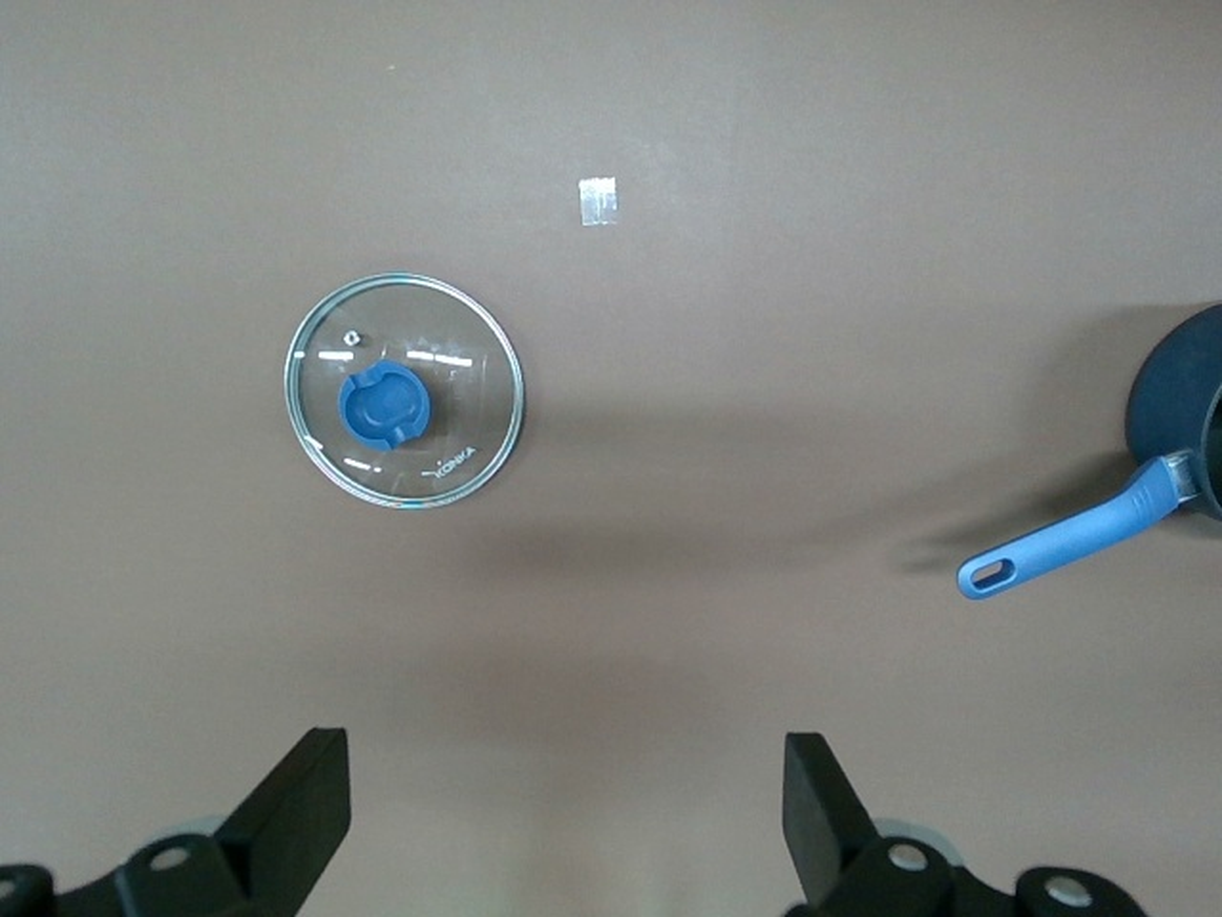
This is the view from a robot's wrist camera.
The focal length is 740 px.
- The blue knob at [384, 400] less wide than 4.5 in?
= Yes.
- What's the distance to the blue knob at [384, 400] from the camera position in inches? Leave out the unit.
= 19.5
